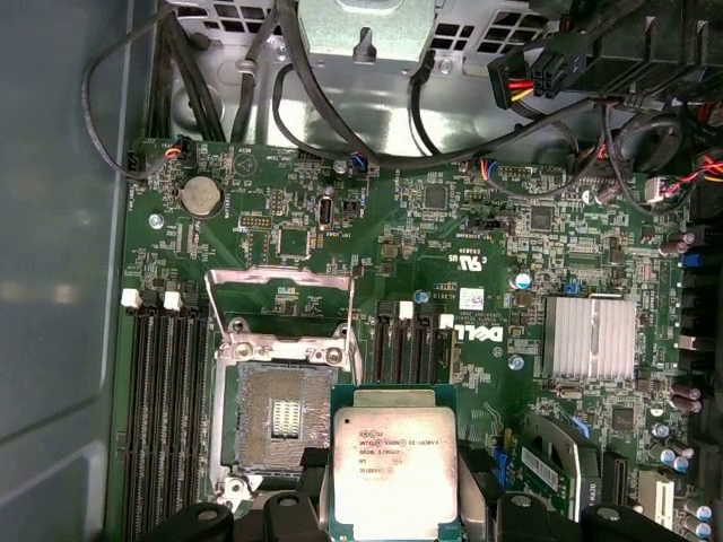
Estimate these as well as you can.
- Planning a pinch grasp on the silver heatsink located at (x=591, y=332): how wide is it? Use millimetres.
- Probably around 46 millimetres.
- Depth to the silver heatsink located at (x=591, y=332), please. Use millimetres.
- I'd estimate 230 millimetres.
